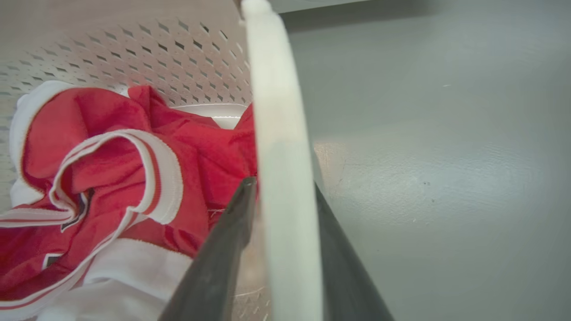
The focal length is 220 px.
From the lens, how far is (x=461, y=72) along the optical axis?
180 millimetres

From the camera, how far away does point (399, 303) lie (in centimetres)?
17.6

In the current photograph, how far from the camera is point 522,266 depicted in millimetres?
159

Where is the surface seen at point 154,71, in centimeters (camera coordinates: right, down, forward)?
(-10.2, -8.3, 16.9)

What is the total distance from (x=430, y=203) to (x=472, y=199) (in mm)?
31

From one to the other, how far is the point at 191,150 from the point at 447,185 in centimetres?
20.0

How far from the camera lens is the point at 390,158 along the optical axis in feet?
0.615

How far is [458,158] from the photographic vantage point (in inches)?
6.97

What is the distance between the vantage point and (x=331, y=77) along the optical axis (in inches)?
7.89

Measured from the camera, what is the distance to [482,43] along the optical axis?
17.7cm

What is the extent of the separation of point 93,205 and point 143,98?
9.2 cm

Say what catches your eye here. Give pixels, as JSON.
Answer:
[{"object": "handle", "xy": [276, 133]}]

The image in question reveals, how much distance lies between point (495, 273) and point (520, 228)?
0.040 meters

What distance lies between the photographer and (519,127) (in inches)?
6.62

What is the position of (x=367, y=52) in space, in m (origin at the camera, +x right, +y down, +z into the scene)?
(0.073, -0.113, 0.196)
